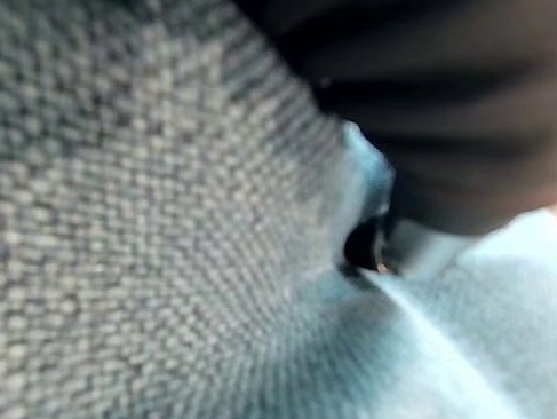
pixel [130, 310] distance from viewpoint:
62 millimeters
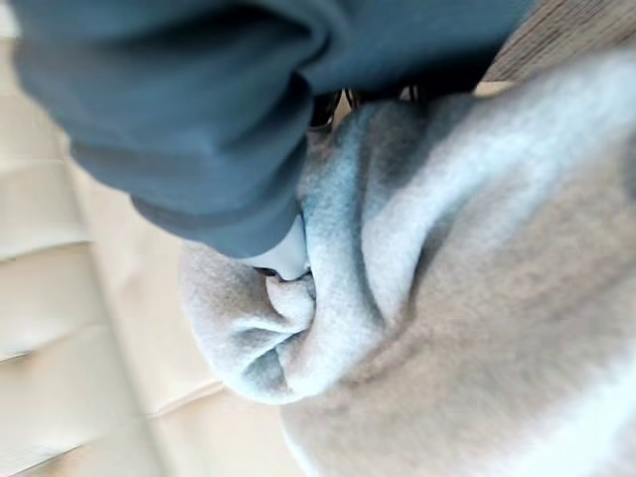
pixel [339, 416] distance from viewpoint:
109 millimeters
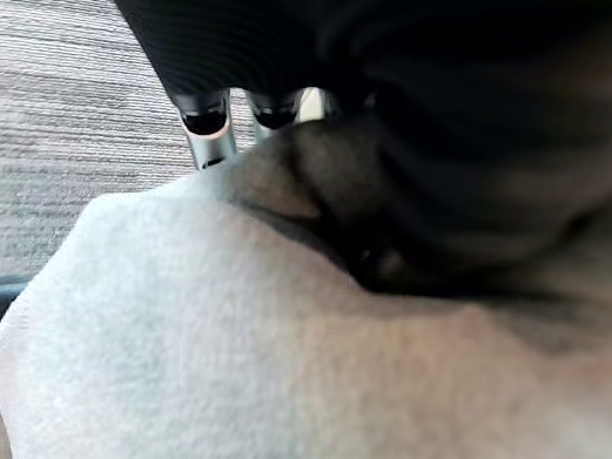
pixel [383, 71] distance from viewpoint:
62 millimeters
